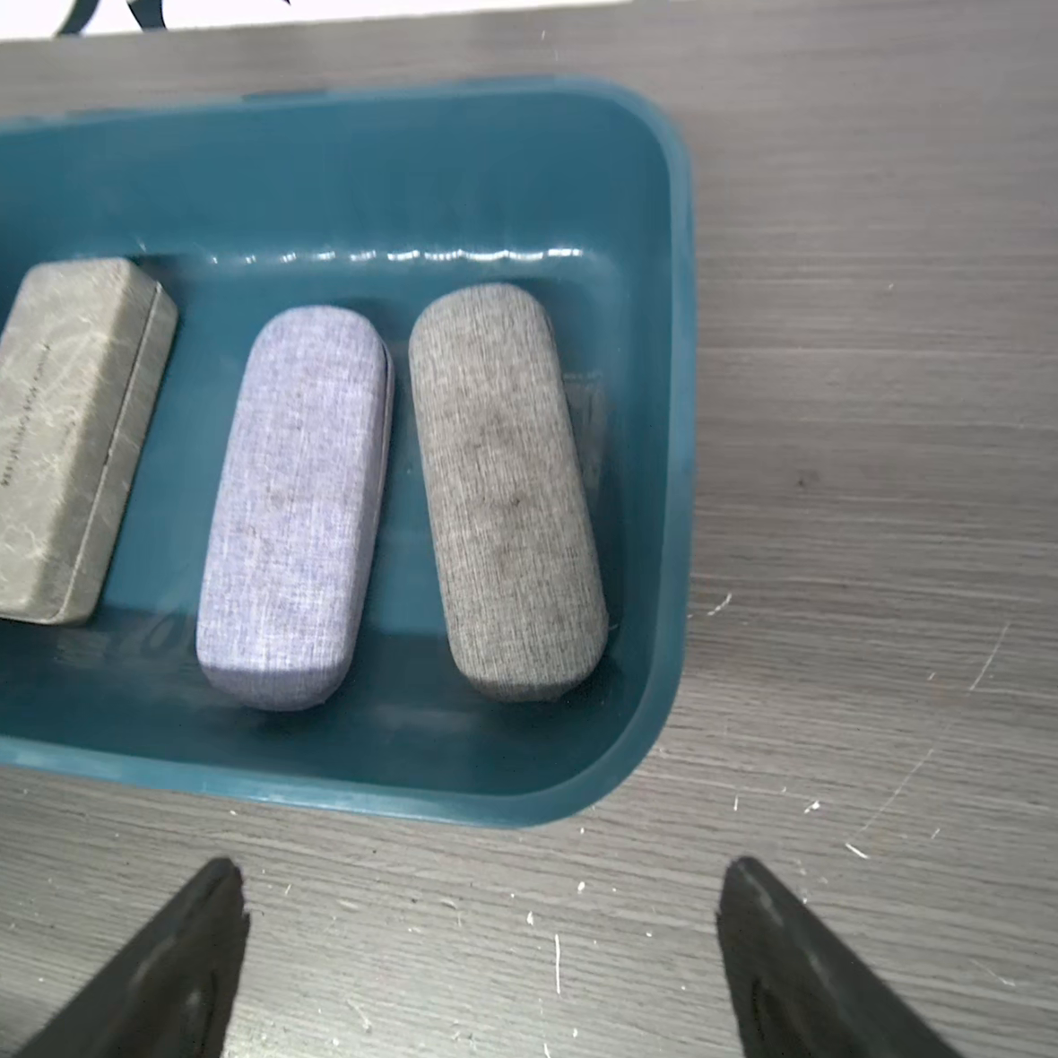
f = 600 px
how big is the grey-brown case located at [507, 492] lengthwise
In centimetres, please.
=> around 15.0cm
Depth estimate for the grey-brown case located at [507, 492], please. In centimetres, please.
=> around 21.2cm
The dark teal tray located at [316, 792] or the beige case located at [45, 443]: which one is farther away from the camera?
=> the beige case
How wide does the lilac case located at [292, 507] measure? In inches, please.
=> around 2.4in
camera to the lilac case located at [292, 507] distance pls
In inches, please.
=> around 9.0in
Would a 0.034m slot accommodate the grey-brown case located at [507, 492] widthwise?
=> no
